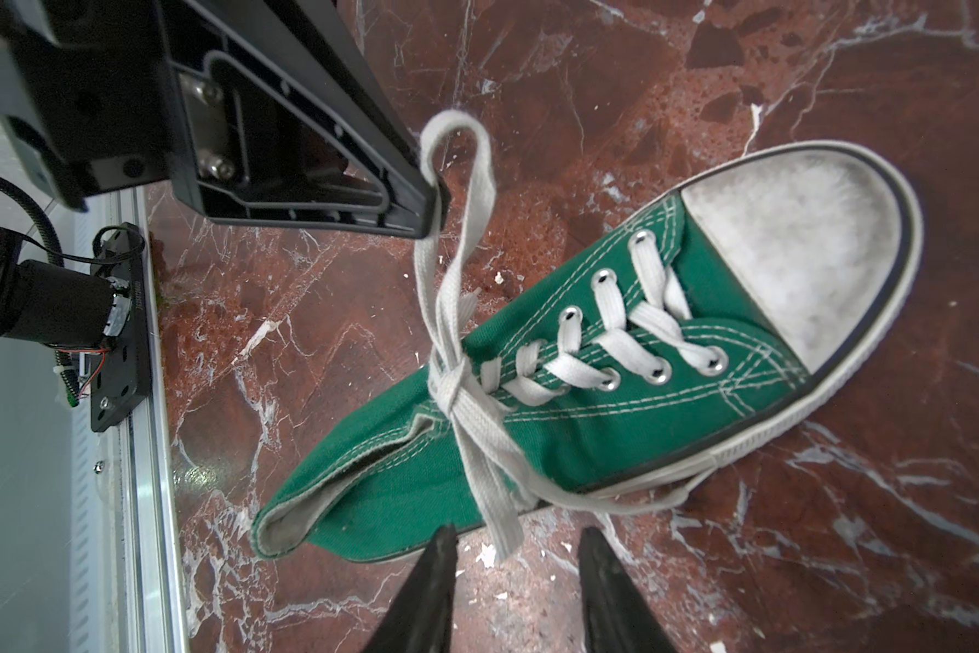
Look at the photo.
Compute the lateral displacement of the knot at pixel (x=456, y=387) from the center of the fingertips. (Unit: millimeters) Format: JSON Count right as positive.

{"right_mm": -17}

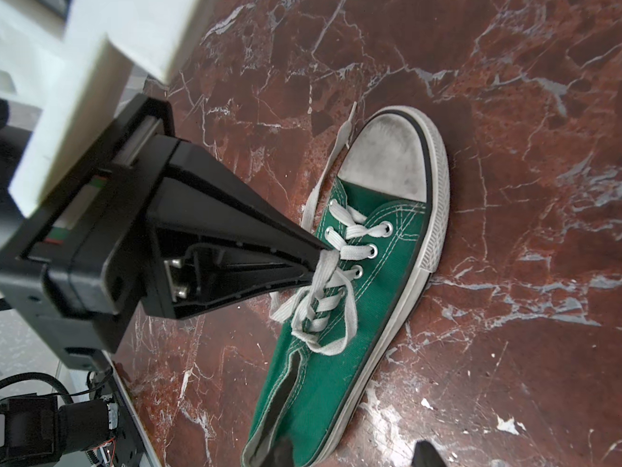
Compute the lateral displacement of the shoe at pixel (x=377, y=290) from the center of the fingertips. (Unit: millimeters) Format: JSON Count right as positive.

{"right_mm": 22}

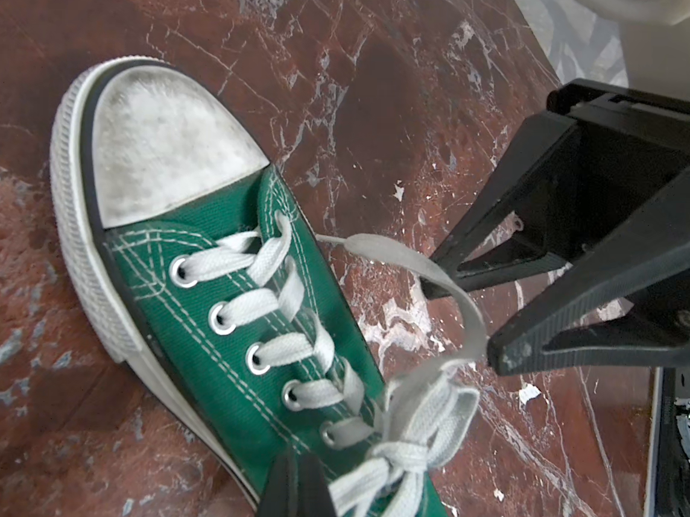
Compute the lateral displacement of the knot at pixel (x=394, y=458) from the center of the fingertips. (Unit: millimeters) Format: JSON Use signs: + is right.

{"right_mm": 29}

